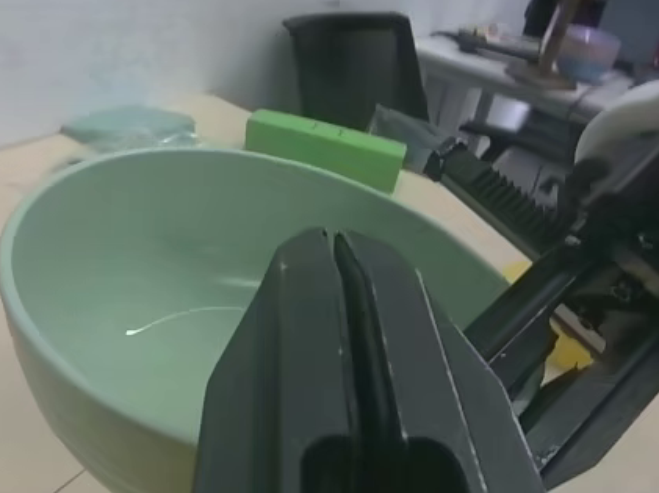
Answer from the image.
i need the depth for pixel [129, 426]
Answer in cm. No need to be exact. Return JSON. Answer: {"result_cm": 10}
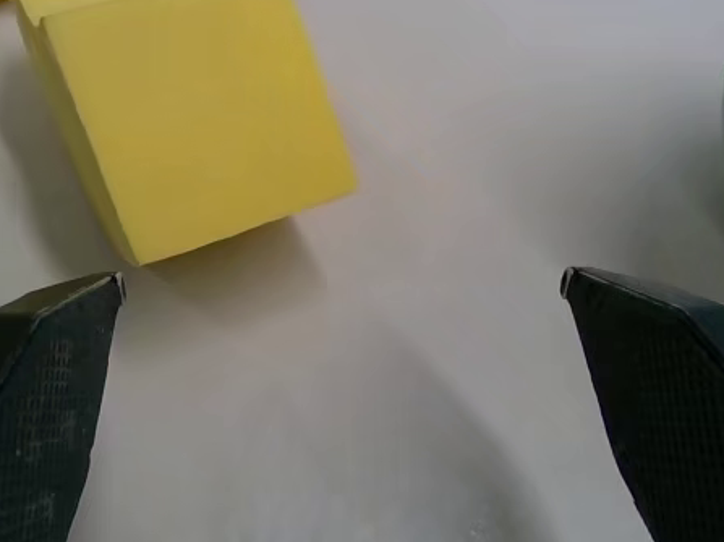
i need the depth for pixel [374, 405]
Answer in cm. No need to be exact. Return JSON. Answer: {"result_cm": 13}
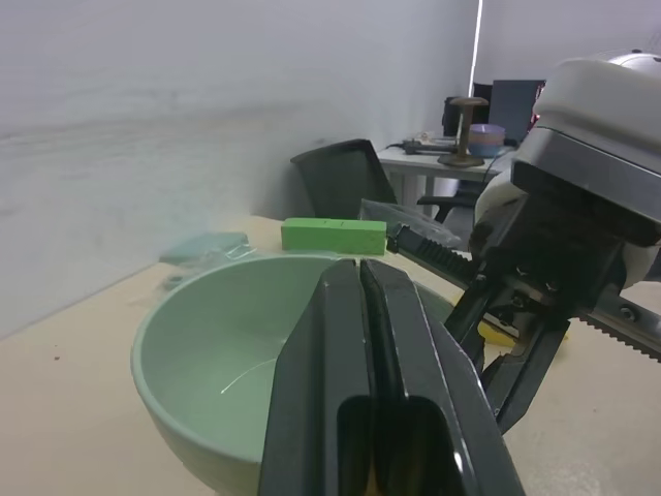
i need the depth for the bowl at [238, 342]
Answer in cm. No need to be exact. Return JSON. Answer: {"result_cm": 20}
